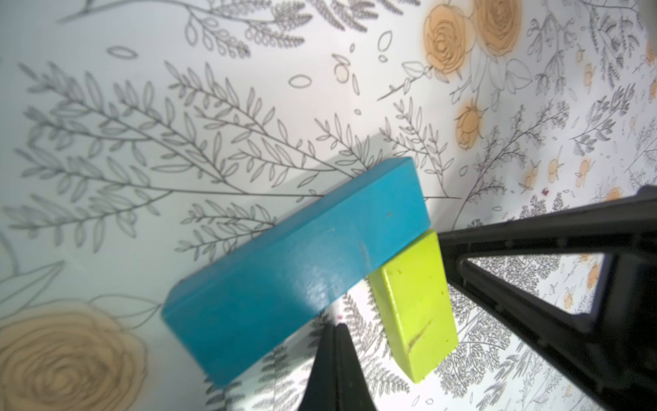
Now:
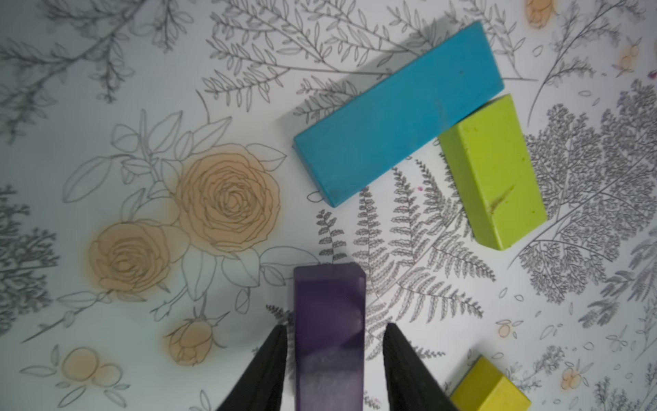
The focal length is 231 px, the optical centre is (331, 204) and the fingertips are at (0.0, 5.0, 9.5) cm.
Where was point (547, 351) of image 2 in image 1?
out of view
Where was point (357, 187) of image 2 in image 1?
[256, 359]
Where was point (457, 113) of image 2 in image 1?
[384, 254]
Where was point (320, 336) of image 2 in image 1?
out of view
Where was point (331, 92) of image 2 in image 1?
[233, 220]
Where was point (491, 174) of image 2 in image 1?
[412, 312]
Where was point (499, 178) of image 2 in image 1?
[419, 315]
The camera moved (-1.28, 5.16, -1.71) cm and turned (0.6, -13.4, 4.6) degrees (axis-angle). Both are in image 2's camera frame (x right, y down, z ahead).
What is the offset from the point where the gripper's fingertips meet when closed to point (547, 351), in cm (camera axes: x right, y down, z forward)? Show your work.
In image 1: out of view, so can't triangulate
Estimated depth ~ 14.0 cm
Right of the camera ~ 13.1 cm
Down from the camera ~ 8.4 cm
From the fingertips = (right, down, depth) - fingertips = (13.1, 8.4, 14.0) - (0.0, 5.0, 9.5) = (13.1, 3.4, 4.5) cm
Between the fingers? no
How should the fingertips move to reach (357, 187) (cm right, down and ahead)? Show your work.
In image 1: (256, 359)
Lens distortion: small
Without the rotation = (256, 359) rotated by (-0.6, 13.4, -4.6) degrees = (324, 359)
Disparity in y = 359 - 187 = 172 px
Pixels from centre = 359 - 204 = 155 px
Depth = (focal length * move down - pixels from centre * move ahead) / disparity = (231 * 5.16 - 155 * (-1.71)) / 172 = (1191.96 - (-265.05)) / 172 = 1457.01 / 172 = 8.5 cm
Right of the camera = (x - centre x) * depth / focal length = (357 - 331) * 8.5 / 231 = 1.0 cm
Down from the camera = (y - centre y) * depth / focal length = (187 - 204) * 8.5 / 231 = -0.6 cm
From the fingertips = (right, down, depth) - fingertips = (1.0, -0.6, 8.5) - (0.0, 5.0, 9.5) = (1.0, -5.6, -1.0) cm
Between the fingers? no
